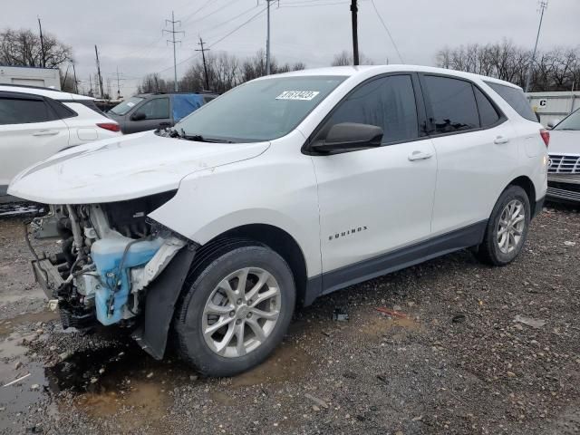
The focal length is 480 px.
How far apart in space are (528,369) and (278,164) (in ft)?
6.60

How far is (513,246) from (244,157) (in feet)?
10.6

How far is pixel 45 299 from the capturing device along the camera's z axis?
13.0 ft

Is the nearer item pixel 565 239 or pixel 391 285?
pixel 391 285

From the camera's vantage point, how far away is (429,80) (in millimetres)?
3887

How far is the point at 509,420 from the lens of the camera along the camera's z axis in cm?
254

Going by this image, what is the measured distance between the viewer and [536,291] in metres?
4.22

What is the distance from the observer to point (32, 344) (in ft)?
10.8

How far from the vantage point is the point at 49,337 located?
11.1 ft

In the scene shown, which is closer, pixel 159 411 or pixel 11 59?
pixel 159 411

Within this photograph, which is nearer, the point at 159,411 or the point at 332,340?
the point at 159,411

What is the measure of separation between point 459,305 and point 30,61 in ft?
246

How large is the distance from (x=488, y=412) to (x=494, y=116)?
276 cm

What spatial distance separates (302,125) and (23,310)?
265cm

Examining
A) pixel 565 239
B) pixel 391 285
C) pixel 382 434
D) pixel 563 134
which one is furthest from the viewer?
pixel 563 134

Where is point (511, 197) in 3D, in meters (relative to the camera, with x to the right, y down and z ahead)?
(2.07, -0.19, 4.52)

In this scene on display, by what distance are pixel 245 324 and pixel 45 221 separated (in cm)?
150

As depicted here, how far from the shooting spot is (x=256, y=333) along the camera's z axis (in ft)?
9.60

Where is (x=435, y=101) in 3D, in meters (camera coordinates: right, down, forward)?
(1.17, -0.94, 3.88)

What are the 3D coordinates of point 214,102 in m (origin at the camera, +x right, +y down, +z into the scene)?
(-0.65, -0.98, 4.13)

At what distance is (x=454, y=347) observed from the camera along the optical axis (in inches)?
129

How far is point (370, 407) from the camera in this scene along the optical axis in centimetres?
265

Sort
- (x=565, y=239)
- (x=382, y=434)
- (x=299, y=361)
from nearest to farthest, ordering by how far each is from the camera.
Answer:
(x=382, y=434)
(x=299, y=361)
(x=565, y=239)
